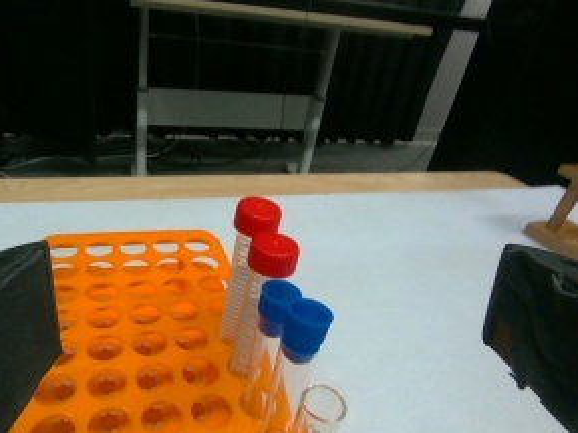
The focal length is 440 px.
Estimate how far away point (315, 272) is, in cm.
38.1
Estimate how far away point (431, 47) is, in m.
2.379
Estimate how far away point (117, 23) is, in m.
1.811
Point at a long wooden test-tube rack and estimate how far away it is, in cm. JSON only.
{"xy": [568, 238], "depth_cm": 47.3}
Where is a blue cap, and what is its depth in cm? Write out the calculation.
Location: (278, 295)
Edges: (260, 330), (286, 282)
Apparent size = √((286 − 260)² + (330 − 282)²) = 55 px
Real size ≈ 2.2 cm
Distance = focal length × real size ÷ apparent size = 440 × 2.2 ÷ 55 = 17.6 cm
